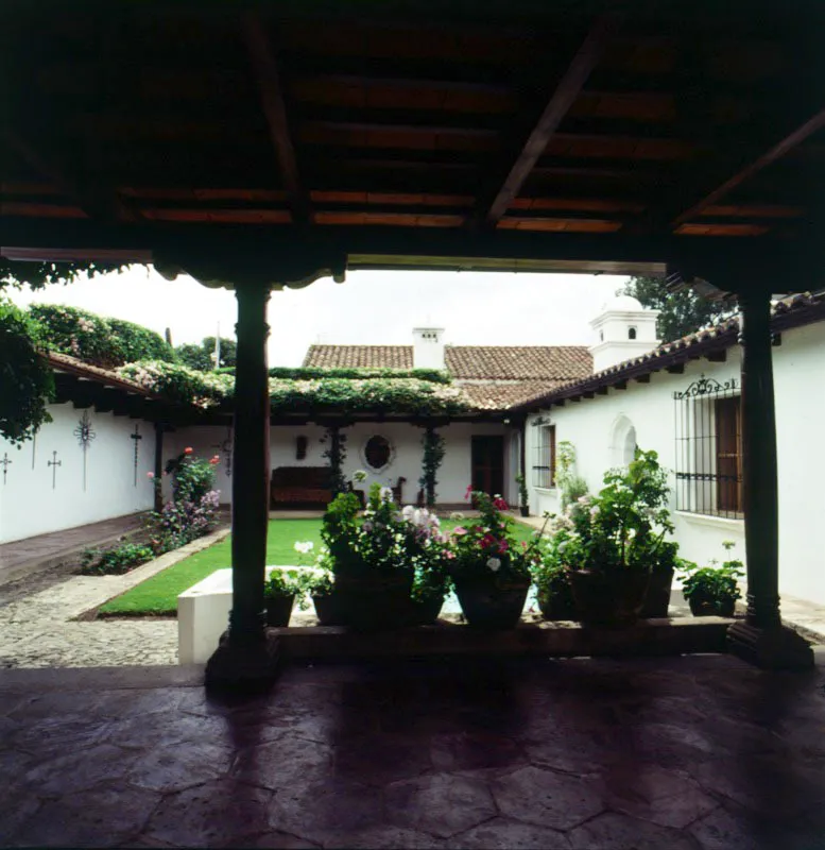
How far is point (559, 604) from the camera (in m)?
3.842
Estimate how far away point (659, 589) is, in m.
3.920
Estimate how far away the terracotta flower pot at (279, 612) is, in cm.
379.1
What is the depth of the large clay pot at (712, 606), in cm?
405.1
